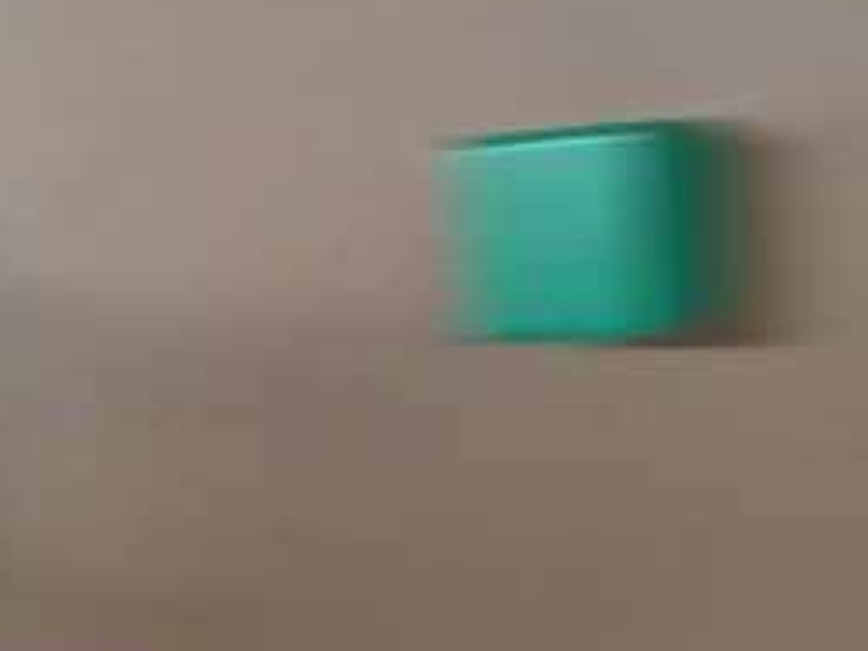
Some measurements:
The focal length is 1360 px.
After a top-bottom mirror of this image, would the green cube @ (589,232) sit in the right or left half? right
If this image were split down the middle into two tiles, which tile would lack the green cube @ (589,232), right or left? left
